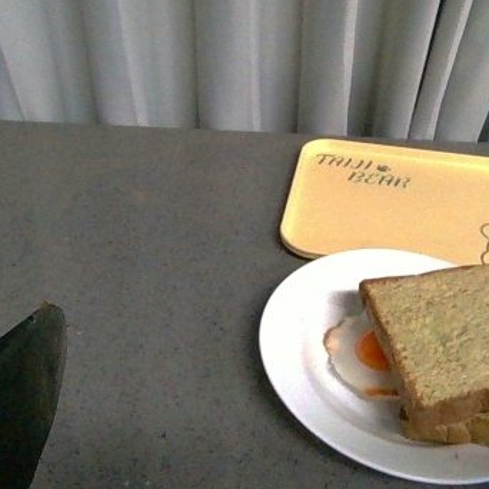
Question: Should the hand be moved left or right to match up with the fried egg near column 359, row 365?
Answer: Right

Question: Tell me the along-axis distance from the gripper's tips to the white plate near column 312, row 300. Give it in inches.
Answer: 10.3 inches

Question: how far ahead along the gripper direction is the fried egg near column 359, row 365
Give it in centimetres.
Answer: 20.3 centimetres

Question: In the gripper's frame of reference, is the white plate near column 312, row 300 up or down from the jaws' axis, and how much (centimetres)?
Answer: Down 21.0 centimetres

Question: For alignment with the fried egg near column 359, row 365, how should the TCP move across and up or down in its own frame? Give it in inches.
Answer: Right 2.9 inches and down 8.6 inches

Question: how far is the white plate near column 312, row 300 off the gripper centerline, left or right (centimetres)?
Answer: Right 4.7 centimetres

